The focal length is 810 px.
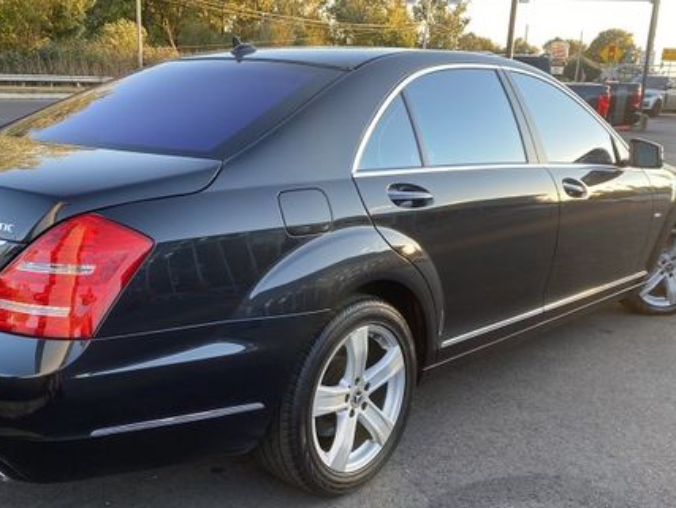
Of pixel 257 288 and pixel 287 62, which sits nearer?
pixel 257 288

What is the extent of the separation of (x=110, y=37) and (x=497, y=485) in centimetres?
3916

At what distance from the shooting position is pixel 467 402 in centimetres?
387

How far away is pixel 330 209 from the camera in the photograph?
107 inches

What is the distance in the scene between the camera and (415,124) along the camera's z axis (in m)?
3.23

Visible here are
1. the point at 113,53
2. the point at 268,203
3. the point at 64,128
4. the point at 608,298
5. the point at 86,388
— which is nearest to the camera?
the point at 86,388

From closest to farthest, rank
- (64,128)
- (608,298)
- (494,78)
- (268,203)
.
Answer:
(268,203) → (64,128) → (494,78) → (608,298)

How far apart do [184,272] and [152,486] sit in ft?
3.39

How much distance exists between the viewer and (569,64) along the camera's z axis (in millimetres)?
47690

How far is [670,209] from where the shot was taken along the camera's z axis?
196 inches

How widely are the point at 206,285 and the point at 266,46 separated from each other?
6.58 ft

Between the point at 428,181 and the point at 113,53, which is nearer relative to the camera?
the point at 428,181

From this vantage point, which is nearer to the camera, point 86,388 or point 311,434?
point 86,388

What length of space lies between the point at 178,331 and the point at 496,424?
185 cm

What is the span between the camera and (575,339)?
4.90 meters

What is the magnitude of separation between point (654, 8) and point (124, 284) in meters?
27.3

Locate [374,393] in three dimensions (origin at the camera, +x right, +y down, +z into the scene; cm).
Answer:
(14, 53, 306)

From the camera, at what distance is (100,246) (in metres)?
2.17

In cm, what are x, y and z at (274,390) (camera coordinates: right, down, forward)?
(-20, 43, 255)

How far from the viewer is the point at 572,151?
414cm

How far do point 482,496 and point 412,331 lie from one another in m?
0.68

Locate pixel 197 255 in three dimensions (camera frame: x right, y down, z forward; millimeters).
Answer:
(-408, 5, 2326)

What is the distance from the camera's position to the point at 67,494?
280 centimetres
